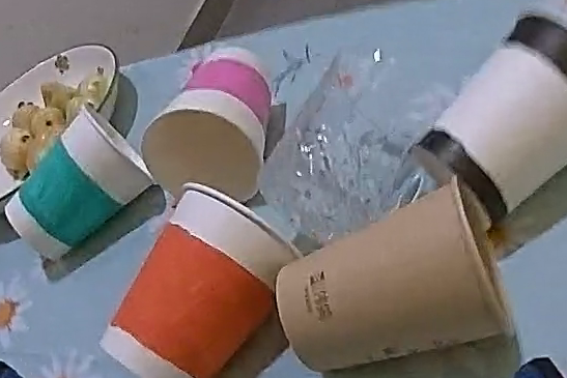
**Is the breadth of the teal-sleeved cup at x=89, y=176 smaller than 0.03 m? Write 1 for yes and 0 for no.**
0

**Which is at a greater distance from the camera, the brown paper cup at x=412, y=284 or the teal-sleeved cup at x=89, y=176?**
Given the brown paper cup at x=412, y=284 and the teal-sleeved cup at x=89, y=176, the farther one from the lens is the teal-sleeved cup.

**Looking at this photo, what's the depth of the orange-sleeved cup at x=204, y=288?**
The orange-sleeved cup at x=204, y=288 lies at roughly 0.287 m from the camera.

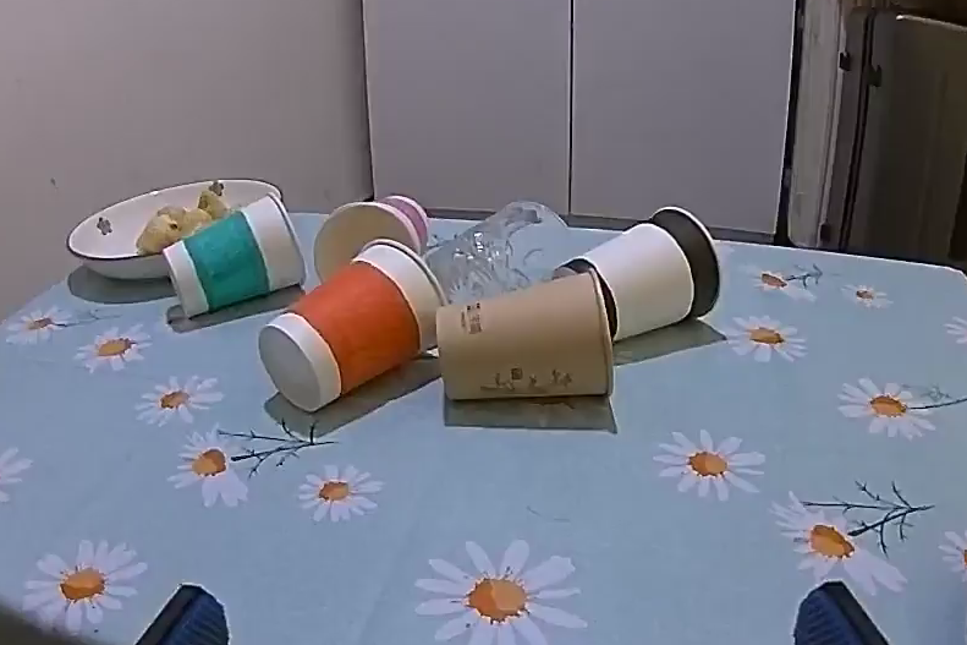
**Is the breadth of the orange-sleeved cup at x=362, y=323 smaller than 0.1 m? Write 1 for yes and 0 for no.**
1

**Looking at this photo, what's the depth of the orange-sleeved cup at x=362, y=323?**
The orange-sleeved cup at x=362, y=323 lies at roughly 0.400 m from the camera.

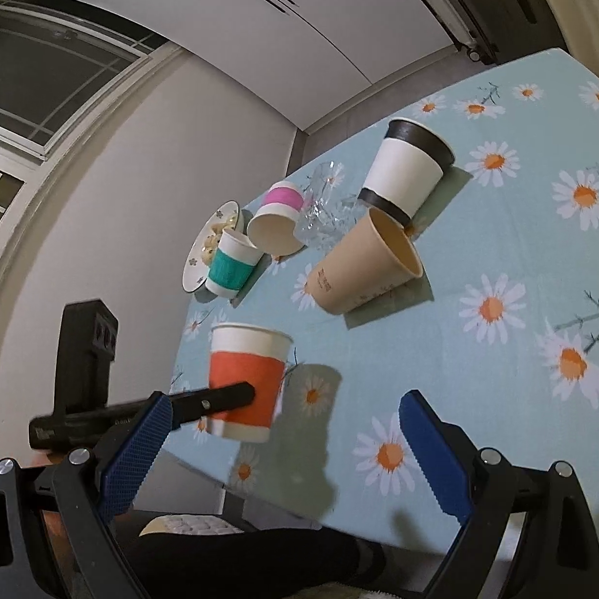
**Looking at this photo, what's the depth of the orange-sleeved cup at x=244, y=352?**
The orange-sleeved cup at x=244, y=352 lies at roughly 0.226 m from the camera.

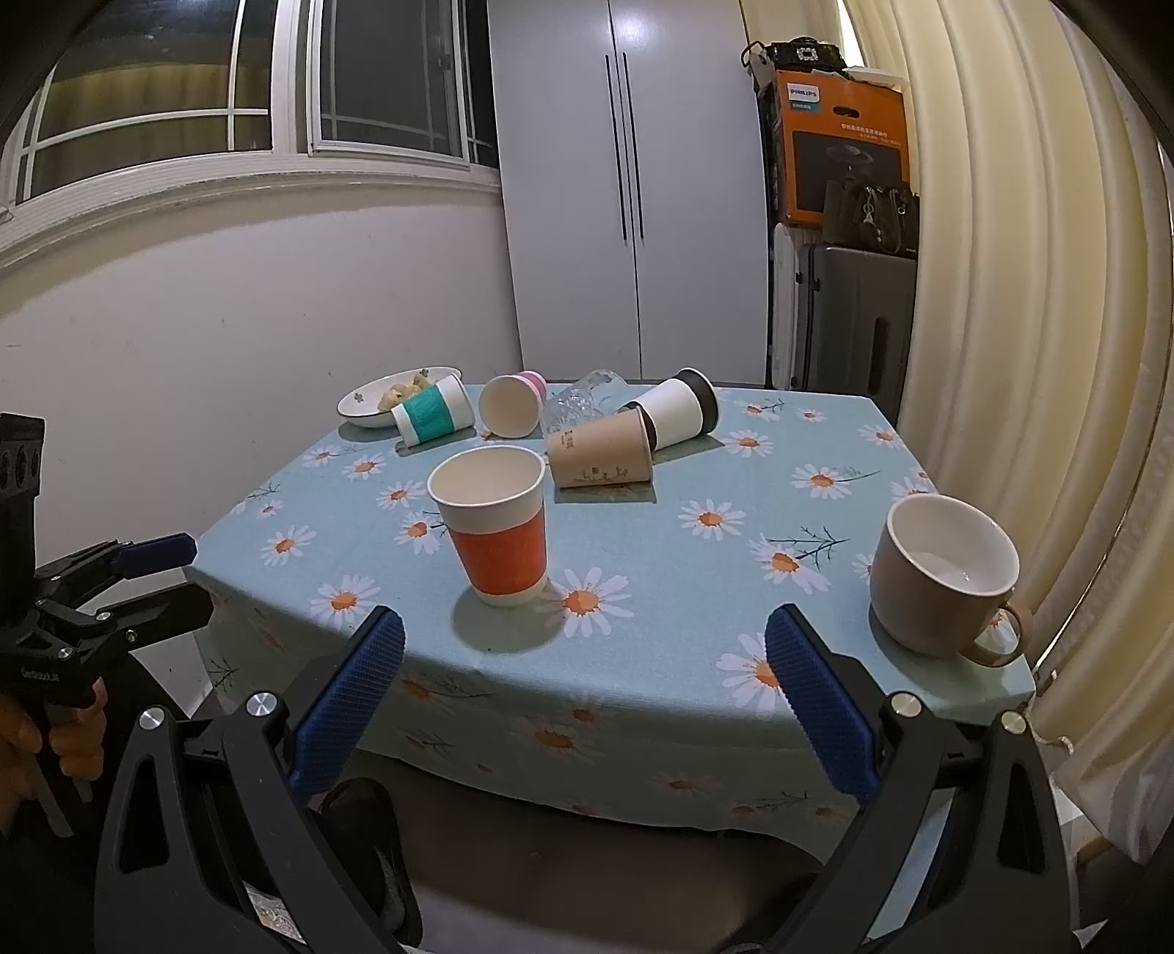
**Looking at this photo, what's the depth of the orange-banded paper cup at x=503, y=564?**
The orange-banded paper cup at x=503, y=564 lies at roughly 0.275 m from the camera.

